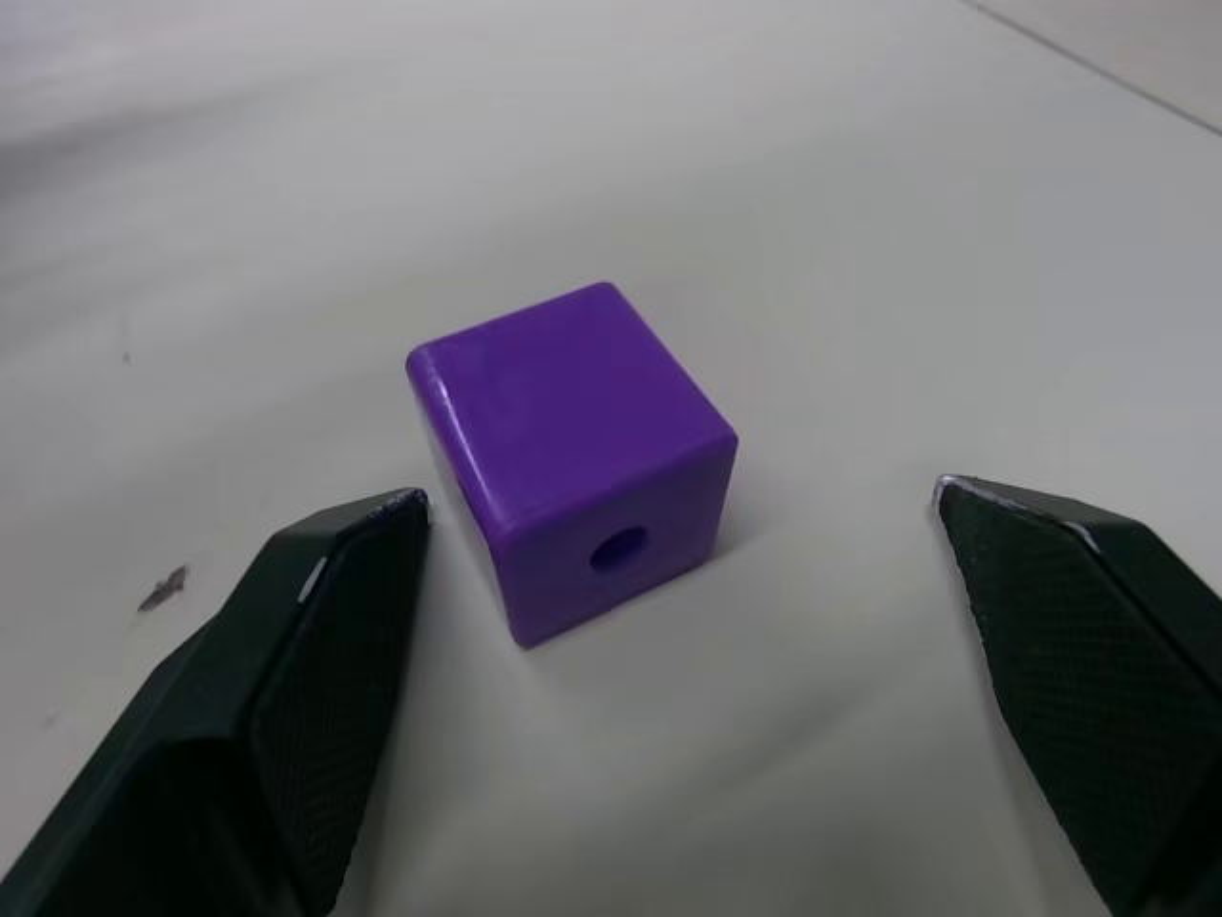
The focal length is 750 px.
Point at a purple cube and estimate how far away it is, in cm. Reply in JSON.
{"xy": [571, 459], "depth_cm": 8.3}
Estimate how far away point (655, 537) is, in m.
0.091
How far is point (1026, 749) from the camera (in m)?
0.078
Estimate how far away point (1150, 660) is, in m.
0.062
